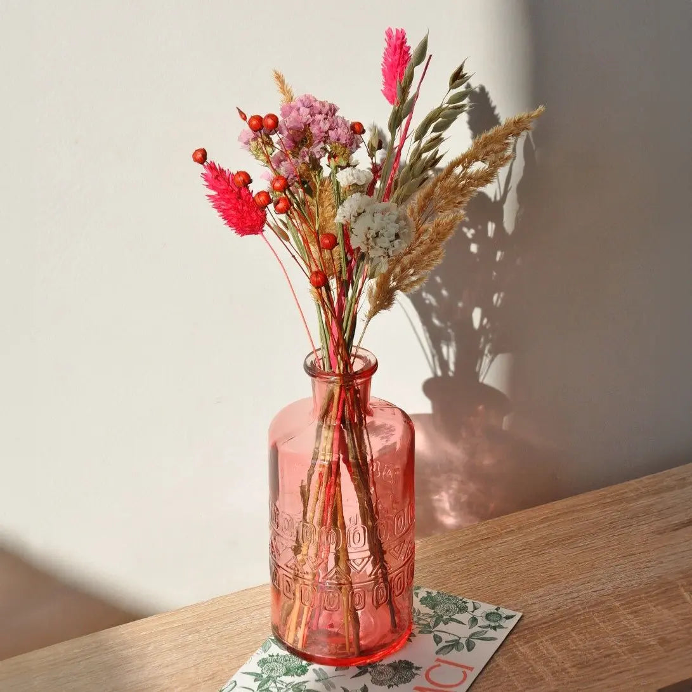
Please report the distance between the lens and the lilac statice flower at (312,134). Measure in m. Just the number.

0.616

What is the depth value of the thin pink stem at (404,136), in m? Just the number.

0.642

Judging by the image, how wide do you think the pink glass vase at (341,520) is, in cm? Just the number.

7.4

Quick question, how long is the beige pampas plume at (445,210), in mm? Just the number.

140

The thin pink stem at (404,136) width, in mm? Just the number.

2

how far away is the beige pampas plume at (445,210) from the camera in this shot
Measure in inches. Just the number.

26.2

